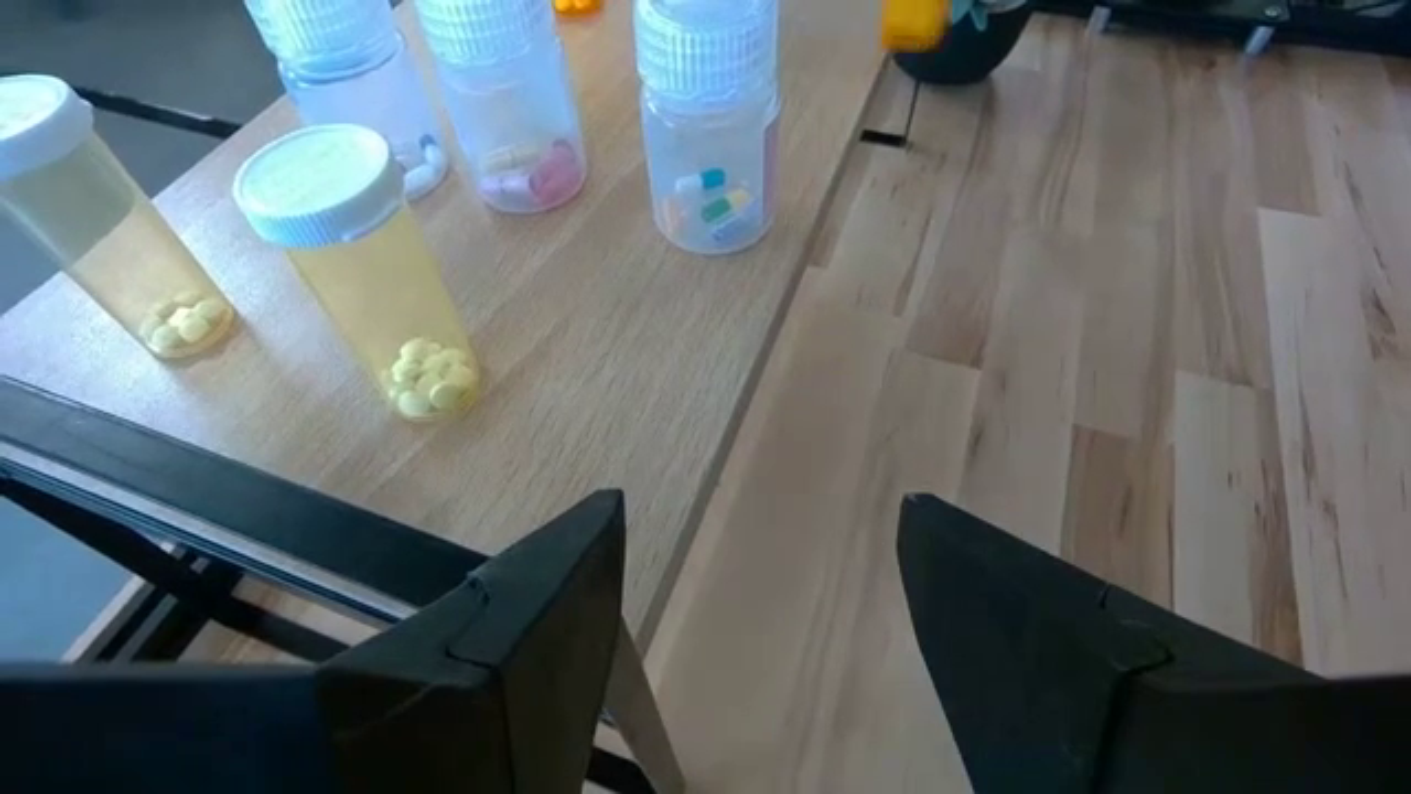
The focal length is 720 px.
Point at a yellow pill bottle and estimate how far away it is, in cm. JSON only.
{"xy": [320, 199], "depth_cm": 11.6}
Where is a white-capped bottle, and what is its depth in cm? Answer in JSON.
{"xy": [492, 40], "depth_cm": 16.5}
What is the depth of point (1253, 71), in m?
0.496
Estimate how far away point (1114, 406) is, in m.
0.335
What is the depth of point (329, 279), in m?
0.130
